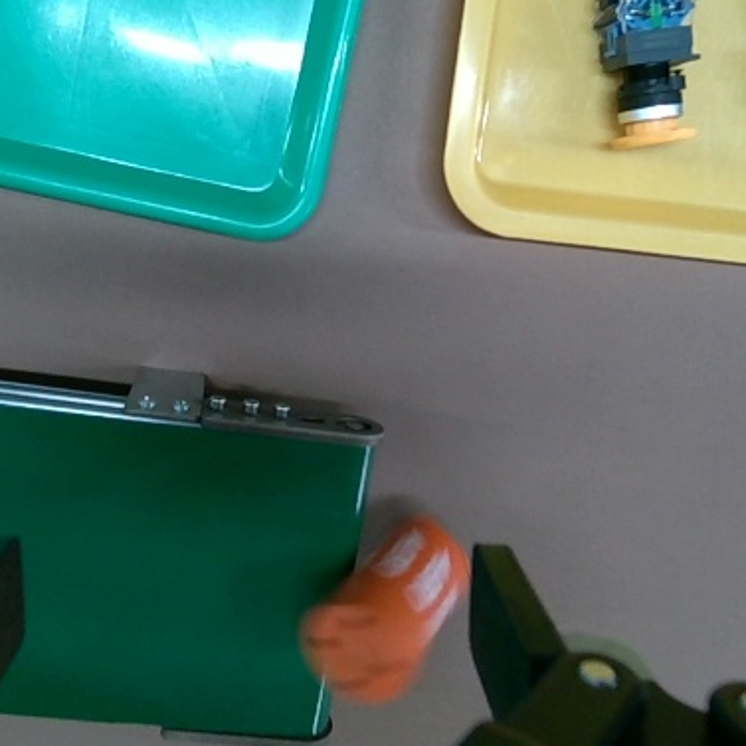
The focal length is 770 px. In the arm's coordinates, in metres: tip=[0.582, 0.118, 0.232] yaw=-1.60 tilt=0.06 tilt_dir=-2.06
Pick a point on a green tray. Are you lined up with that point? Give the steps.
Green tray: at (82, 6)
Going straight down, the gripper lands at: (254, 335)
Error right in the image ≈ -0.079 m
Error up in the image ≈ 0.163 m
Image right, in the arm's axes = (cos(yaw), sin(yaw)) = (cos(-1.60), sin(-1.60)) = (-0.029, -1.000)
Image up, in the arm's axes = (-sin(yaw), cos(yaw)) = (1.000, -0.029)
Move = error right × image right + error up × image up = -0.079 × (-0.029, -1.000) + 0.163 × (1.000, -0.029) = (0.165, 0.074) m
Goal = tip + move = (0.582, 0.118) + (0.165, 0.074) = (0.747, 0.192) m
Distance to move = √(0.165² + 0.074²) = 0.181 m
Lined up (within 0.02 m)? 0.181 ≥ 0.02, so no
